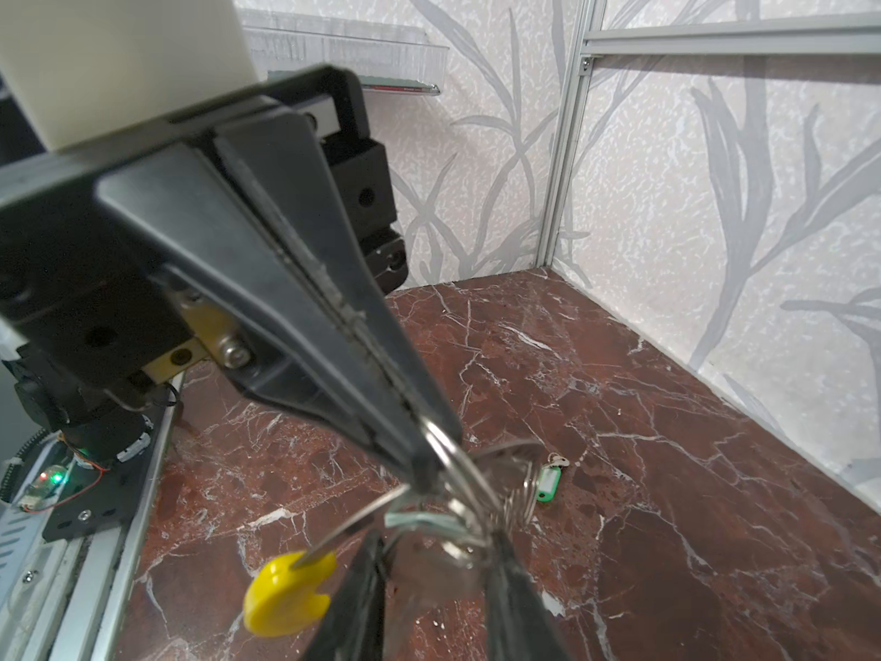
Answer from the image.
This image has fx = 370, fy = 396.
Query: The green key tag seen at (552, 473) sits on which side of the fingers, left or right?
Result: Right, as far as I can tell.
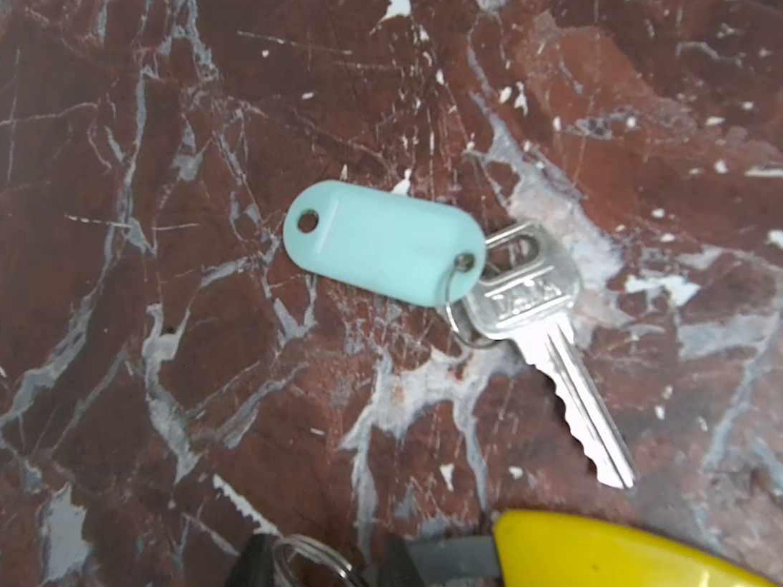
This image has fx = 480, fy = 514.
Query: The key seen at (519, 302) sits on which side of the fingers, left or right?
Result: Right, as far as I can tell.
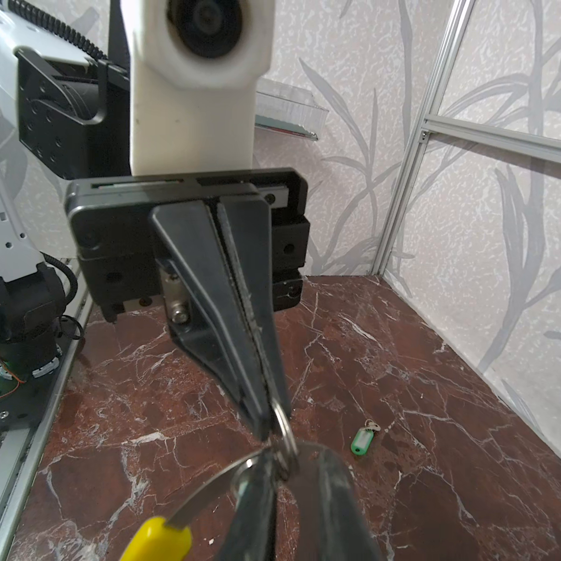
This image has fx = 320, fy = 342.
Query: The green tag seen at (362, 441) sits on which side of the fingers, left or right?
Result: Right, as far as I can tell.
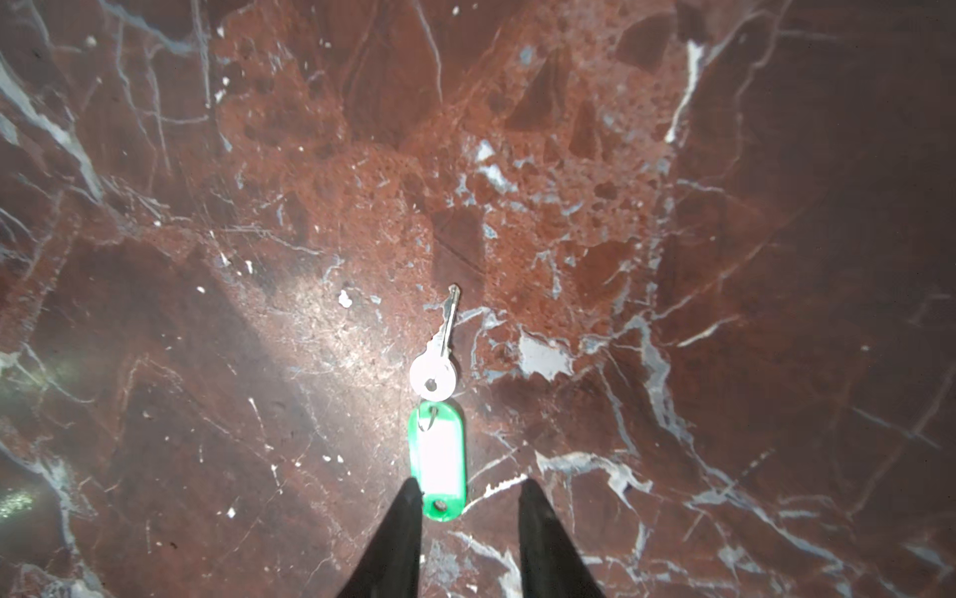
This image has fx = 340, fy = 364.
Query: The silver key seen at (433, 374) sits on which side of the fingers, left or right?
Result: Left, as far as I can tell.
